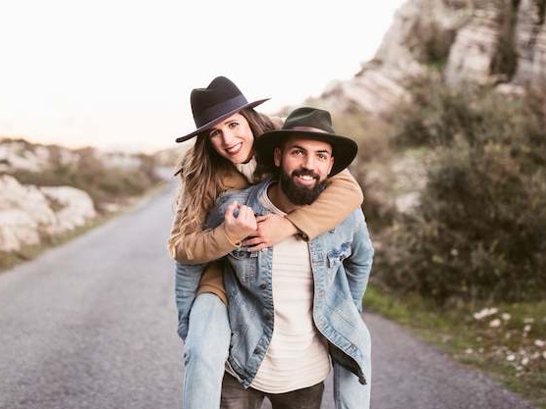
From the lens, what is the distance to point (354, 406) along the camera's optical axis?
7.57 ft

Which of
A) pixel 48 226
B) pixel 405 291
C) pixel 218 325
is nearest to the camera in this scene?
pixel 218 325

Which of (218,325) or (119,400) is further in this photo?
(119,400)

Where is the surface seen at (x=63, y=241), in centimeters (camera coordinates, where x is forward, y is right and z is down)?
(1221, -526, 94)

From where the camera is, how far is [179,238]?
2.28 metres

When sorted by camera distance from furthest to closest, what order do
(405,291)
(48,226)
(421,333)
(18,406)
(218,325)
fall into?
(48,226), (405,291), (421,333), (18,406), (218,325)

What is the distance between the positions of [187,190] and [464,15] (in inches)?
687

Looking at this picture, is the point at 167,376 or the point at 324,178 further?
the point at 167,376

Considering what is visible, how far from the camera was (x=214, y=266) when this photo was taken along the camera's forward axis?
7.90 ft

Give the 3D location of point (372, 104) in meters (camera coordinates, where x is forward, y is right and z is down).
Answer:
(16.87, 3.50, -3.51)

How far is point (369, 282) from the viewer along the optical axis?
308 inches

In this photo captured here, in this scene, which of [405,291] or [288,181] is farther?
[405,291]

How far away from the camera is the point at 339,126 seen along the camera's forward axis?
15.0m

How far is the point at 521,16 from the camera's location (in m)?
14.6

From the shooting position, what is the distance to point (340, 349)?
2.30m

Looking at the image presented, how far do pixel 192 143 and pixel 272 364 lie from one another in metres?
1.27

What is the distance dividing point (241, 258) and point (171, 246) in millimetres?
347

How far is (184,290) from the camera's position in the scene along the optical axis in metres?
2.31

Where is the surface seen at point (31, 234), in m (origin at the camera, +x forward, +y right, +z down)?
(11.34, -5.61, 0.71)

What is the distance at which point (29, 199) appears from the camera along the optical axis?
1351 cm

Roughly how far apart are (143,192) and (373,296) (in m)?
20.4

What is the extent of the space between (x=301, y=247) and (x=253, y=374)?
0.61 m

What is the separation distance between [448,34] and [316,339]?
17473 mm
